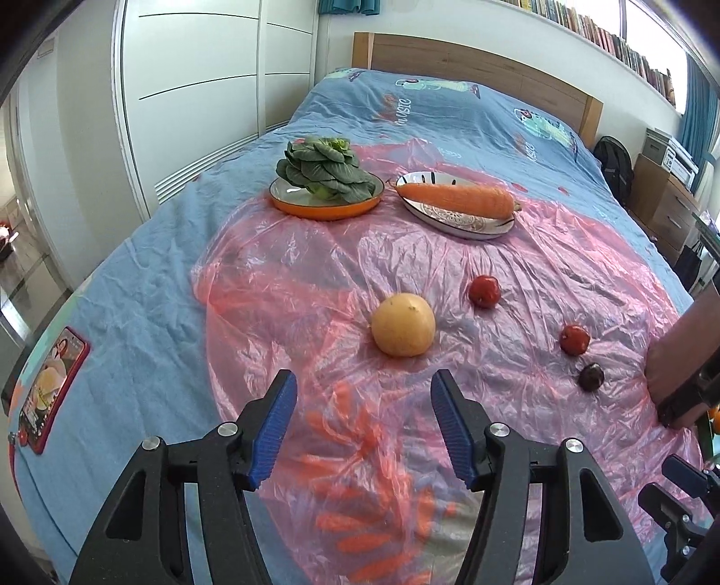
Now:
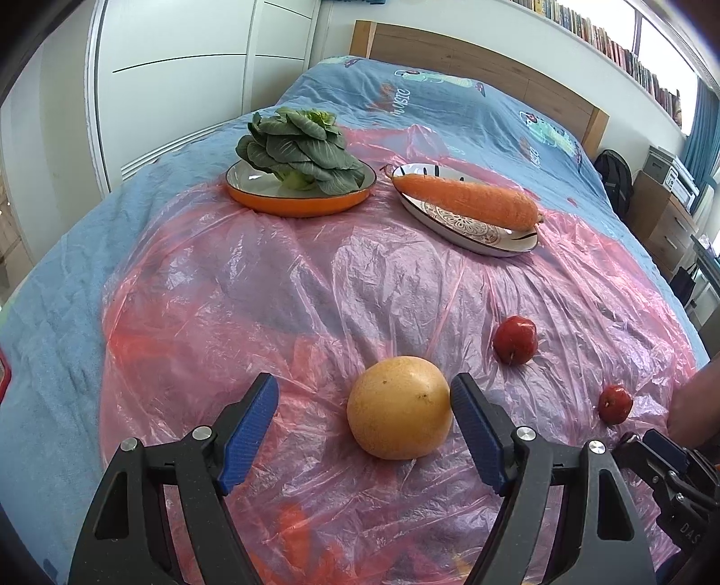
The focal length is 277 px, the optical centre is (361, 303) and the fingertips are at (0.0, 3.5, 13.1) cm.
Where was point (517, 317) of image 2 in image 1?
[485, 275]
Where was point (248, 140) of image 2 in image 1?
[285, 163]
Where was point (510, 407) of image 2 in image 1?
[478, 330]
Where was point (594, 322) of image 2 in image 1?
[559, 282]
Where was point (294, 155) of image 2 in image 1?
[323, 175]
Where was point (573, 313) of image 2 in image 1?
[539, 276]
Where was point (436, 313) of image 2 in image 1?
[427, 275]
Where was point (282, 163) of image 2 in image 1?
[314, 181]
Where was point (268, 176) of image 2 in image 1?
[301, 190]
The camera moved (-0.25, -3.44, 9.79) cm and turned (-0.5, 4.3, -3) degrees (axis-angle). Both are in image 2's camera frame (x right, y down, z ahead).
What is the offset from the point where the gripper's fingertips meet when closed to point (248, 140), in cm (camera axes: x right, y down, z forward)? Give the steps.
In image 1: (285, 163)
Lens distortion: too large to triangulate
Estimated depth ≈ 23.8 cm
Right of the camera ≈ -12.0 cm
Down from the camera ≈ -17.3 cm
From the fingertips = (right, down, depth) − fingertips = (-12.0, -17.3, 23.8) − (0.0, 3.5, 13.1) = (-12.0, -20.8, 10.7) cm
If I closed now, would that point be between the fingertips? no
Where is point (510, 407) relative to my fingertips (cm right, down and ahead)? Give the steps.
In image 1: (478, 330)
Lens distortion: too large to triangulate
Estimated depth ≈ 13.9 cm
Right of the camera ≈ 8.9 cm
Down from the camera ≈ 6.2 cm
From the fingertips = (right, down, depth) − fingertips = (8.9, 6.2, 13.9) − (0.0, 3.5, 13.1) = (8.9, 2.7, 0.8) cm
If I closed now, would that point be between the fingertips? no
